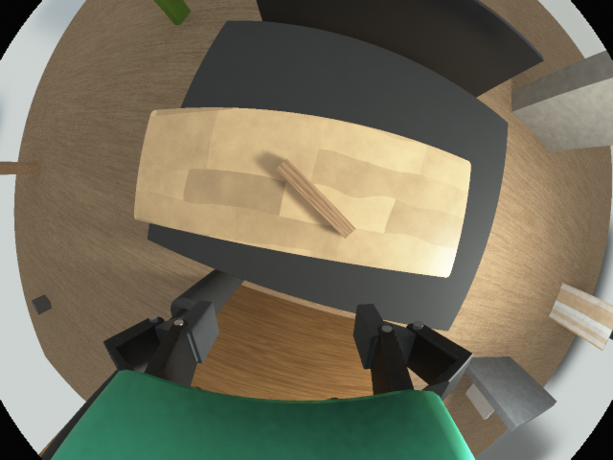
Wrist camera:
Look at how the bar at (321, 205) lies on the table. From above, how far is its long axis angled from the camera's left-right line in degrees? 45
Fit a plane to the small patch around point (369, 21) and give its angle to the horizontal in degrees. 90
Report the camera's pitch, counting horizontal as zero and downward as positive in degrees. 82
